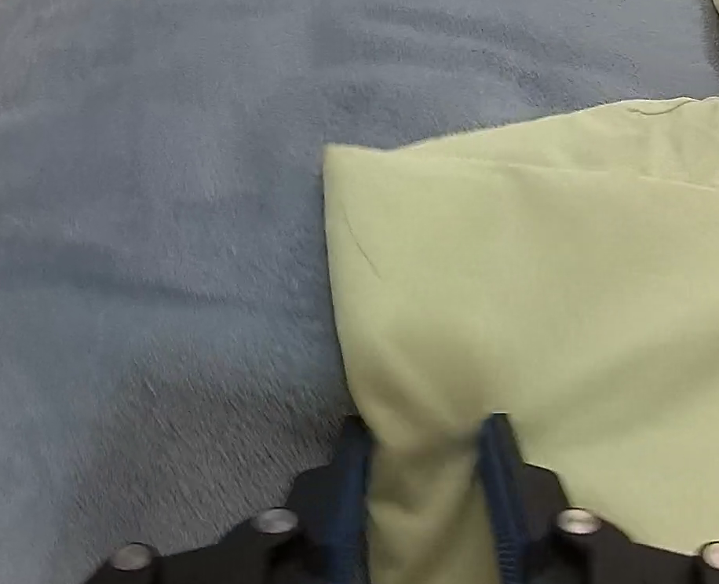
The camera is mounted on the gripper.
### How far does the spot at [597, 198] lie from the point of view of this shot, in cm? Return JSON.
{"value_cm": 14.1}

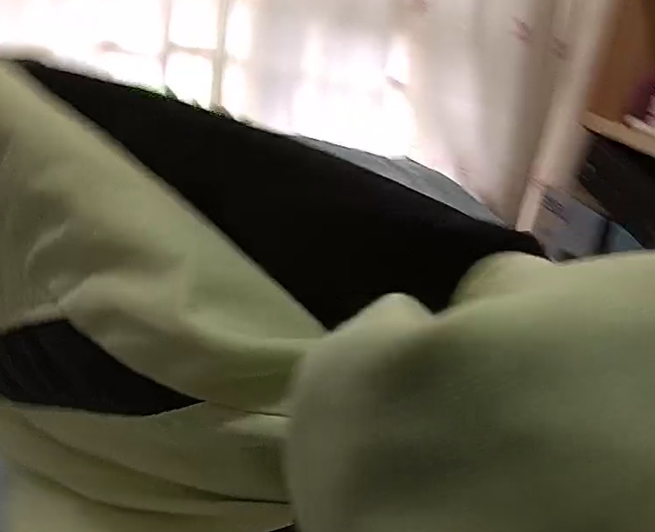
### How far does the spot at [445, 35] lie from the point of view of this shot, in cm? Return JSON.
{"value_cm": 115.9}

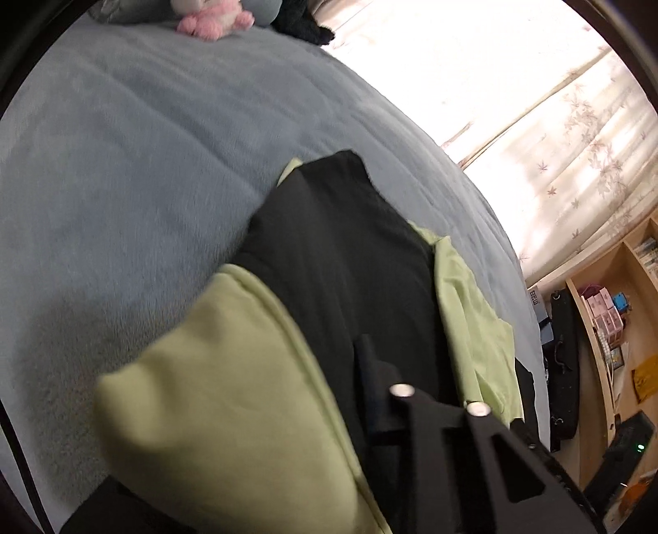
### How far does the spot at [496, 345] lie from the point of view of this shot, in cm? Return JSON.
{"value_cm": 25.6}

